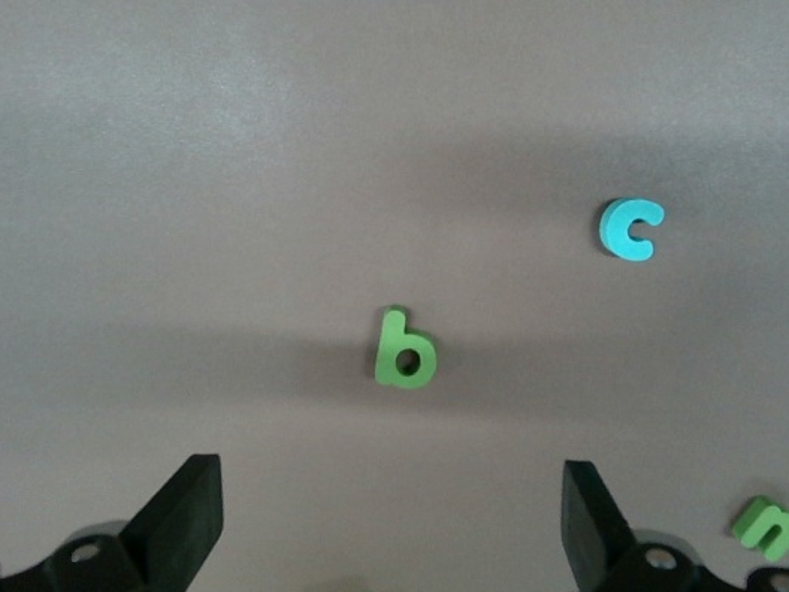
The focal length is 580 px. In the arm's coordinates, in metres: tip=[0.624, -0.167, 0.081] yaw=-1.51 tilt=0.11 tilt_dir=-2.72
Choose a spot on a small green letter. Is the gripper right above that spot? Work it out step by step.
Small green letter: at (405, 362)
Spot straight below the gripper: (396, 383)
Error right in the picture ≈ 0.003 m
Error up in the picture ≈ 0.007 m
Picture right, in the arm's axes = (cos(yaw), sin(yaw)) = (cos(-1.51), sin(-1.51)) = (0.061, -0.998)
Picture up, in the arm's axes = (-sin(yaw), cos(yaw)) = (0.998, 0.061)
Move = error right · picture right + error up · picture up = 0.003 · (0.061, -0.998) + 0.007 · (0.998, 0.061) = (0.007, -0.003) m
Target = tip + move = (0.624, -0.167) + (0.007, -0.003) = (0.631, -0.170) m
Distance to move = √(0.007² + (-0.003)²) = 0.008 m
Lined up (within 0.02 m)? 0.008 < 0.02, so yes
